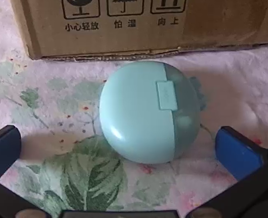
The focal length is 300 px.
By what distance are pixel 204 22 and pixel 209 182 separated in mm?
92

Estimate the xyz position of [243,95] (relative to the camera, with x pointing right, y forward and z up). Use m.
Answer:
(0.067, 0.174, 0.006)

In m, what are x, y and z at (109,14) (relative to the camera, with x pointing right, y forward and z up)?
(-0.013, 0.155, 0.051)

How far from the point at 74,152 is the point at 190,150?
0.059m

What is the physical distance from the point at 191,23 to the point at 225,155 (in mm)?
81

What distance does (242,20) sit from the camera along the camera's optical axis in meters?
0.171

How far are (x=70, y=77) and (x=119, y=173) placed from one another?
0.217ft

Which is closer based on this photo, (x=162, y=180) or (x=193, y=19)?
(x=162, y=180)

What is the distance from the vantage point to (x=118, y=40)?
173 millimetres

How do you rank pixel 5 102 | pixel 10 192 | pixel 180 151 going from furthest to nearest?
pixel 5 102 > pixel 180 151 > pixel 10 192

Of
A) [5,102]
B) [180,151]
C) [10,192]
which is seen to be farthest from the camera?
[5,102]

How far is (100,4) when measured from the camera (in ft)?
0.489

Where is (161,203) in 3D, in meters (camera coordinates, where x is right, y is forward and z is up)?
(0.013, 0.136, -0.045)

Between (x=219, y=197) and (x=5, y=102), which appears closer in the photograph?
(x=219, y=197)

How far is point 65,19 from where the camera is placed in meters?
0.154

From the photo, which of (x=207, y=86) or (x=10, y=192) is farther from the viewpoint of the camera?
(x=207, y=86)

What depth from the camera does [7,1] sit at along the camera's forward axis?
21.7 cm

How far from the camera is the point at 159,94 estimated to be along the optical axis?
0.476 feet

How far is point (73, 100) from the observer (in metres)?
0.165

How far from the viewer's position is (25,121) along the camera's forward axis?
15.5 centimetres

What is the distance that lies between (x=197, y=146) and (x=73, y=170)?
0.210 feet

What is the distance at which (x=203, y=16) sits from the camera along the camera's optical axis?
16.5cm

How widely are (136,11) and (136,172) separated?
0.085 m
